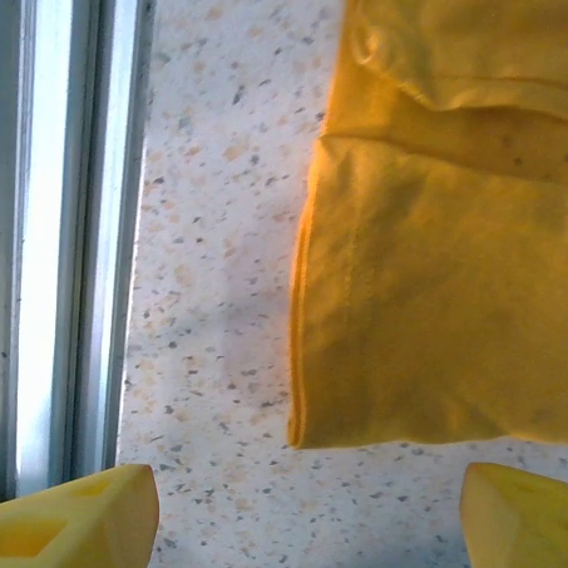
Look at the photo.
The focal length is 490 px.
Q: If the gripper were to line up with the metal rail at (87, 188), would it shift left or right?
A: left
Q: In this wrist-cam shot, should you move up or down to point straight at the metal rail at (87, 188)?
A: up
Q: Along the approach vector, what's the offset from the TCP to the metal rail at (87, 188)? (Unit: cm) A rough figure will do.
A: 6
